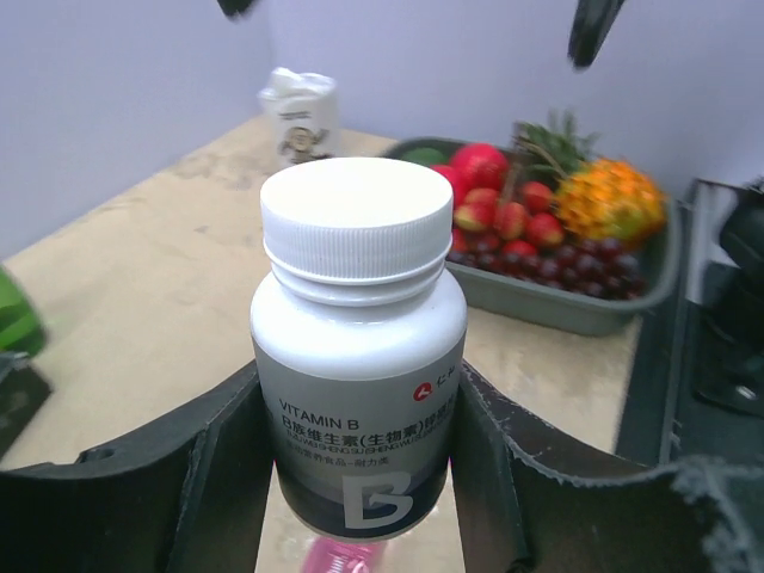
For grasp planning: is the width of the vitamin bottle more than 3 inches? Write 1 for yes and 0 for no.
0
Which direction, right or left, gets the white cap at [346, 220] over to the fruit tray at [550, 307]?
right
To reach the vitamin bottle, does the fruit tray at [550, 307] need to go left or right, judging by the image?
left
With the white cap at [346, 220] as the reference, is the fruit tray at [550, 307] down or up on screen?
down
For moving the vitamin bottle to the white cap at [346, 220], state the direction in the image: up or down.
up
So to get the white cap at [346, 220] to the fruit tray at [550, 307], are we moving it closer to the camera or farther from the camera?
farther
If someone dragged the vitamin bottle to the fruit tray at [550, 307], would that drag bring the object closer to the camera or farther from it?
farther
